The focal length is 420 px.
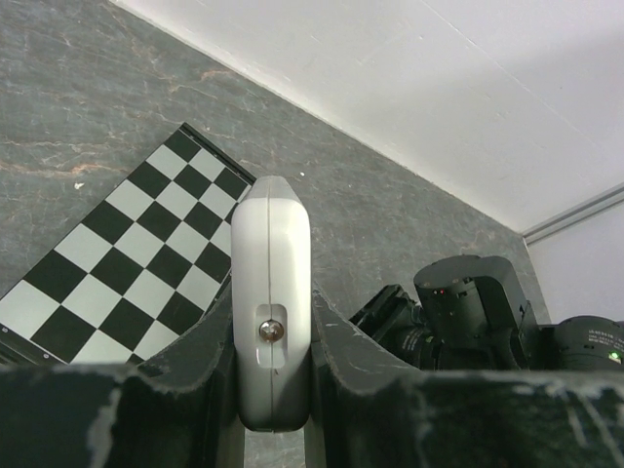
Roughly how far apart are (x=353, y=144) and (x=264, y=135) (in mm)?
201

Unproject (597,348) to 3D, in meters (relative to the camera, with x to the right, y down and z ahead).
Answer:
(0.190, 0.077, 0.294)

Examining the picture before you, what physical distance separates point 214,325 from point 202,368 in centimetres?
2.4

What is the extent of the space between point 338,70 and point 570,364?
0.566m

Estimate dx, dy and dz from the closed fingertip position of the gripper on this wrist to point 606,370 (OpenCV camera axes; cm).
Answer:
(20.0, 6.7, 13.1)

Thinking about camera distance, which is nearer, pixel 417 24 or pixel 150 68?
pixel 150 68

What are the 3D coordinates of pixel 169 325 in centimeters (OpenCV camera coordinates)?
(-13.0, 8.3, 37.4)

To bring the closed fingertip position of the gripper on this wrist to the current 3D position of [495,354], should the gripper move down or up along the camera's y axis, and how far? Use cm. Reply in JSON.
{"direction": "down", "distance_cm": 6.8}

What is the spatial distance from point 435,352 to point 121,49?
534 millimetres

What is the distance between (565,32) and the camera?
2.172 feet

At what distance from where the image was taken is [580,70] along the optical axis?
2.338ft

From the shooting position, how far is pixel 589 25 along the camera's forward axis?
654mm

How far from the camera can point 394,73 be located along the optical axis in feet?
2.346

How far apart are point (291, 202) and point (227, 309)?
0.038 metres

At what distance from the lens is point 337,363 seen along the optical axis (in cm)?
7.9

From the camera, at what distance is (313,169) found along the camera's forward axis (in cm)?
67.1

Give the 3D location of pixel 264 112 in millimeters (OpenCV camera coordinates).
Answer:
(-76, -193, 667)

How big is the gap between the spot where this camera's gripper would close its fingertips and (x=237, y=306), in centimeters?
5.9

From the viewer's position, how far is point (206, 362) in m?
0.078

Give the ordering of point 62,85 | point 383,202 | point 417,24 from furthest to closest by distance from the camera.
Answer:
point 383,202
point 417,24
point 62,85

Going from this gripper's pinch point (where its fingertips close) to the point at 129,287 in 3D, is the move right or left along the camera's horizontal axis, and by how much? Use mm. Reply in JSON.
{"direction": "left", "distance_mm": 152}

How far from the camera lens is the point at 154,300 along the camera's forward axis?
0.376 metres

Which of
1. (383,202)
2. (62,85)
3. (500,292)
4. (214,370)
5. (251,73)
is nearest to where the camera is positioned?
(214,370)

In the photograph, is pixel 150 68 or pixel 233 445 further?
pixel 150 68

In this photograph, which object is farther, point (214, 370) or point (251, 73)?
point (251, 73)

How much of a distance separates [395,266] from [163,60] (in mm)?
464

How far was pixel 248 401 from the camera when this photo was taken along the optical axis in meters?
0.092
